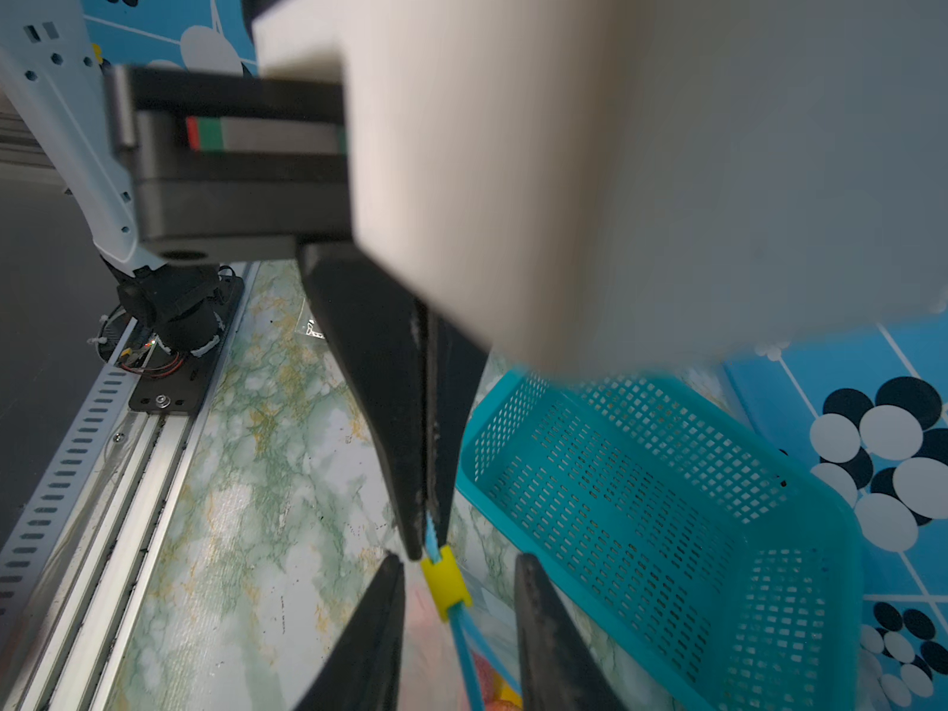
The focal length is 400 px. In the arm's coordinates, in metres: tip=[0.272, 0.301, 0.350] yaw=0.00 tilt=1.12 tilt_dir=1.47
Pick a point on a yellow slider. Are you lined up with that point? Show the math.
Yellow slider: at (443, 582)
Where the gripper would land, going straight down: (440, 584)
Error right in the image ≈ 0.001 m
Error up in the image ≈ 0.000 m
Image right, in the arm's axes = (cos(yaw), sin(yaw)) = (cos(0.00), sin(0.00)) = (1.000, 0.000)
Image up, in the arm's axes = (-sin(yaw), cos(yaw)) = (0.000, 1.000)
Move = error right * image right + error up * image up = 0.001 * (1.000, 0.000) + 0.000 * (0.000, 1.000) = (0.001, 0.000) m
Target = tip + move = (0.272, 0.301) + (0.001, 0.000) = (0.273, 0.301) m
Distance to move = sqrt(0.001^2 + 0.000^2) = 0.001 m
Lined up (within 0.02 m)? 0.001 < 0.02, so yes
